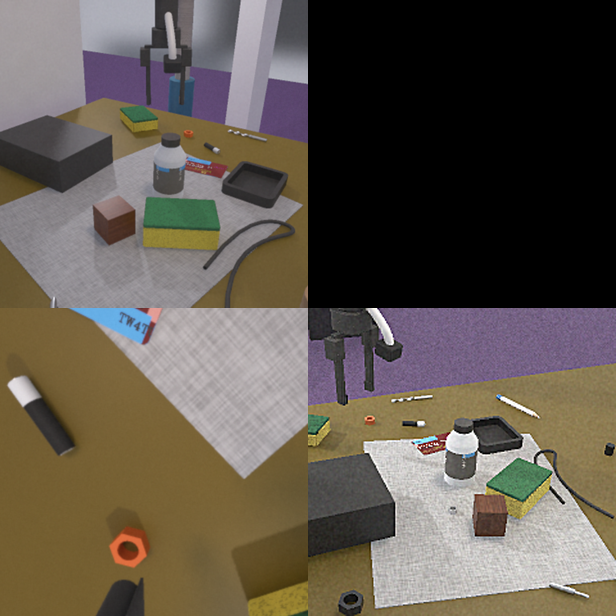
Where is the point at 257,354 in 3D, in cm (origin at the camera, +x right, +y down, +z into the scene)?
(5.3, -5.6, 15.6)

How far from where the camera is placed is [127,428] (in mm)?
182

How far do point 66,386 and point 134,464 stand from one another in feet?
0.18

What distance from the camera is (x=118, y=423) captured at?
0.18 metres

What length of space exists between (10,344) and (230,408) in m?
0.12

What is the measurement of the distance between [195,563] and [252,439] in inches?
3.32

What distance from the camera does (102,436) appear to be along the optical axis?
186 mm

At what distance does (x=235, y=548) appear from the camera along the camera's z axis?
0.18 metres

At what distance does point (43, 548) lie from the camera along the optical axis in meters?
0.21

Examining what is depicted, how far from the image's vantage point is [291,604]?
168 mm

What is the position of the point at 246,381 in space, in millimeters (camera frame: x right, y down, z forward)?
(48, -42, 161)

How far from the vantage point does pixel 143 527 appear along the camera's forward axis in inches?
7.64

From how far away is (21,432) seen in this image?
19.5 cm

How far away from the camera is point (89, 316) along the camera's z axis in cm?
16.9

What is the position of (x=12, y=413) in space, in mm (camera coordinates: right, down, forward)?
(-77, -27, 193)
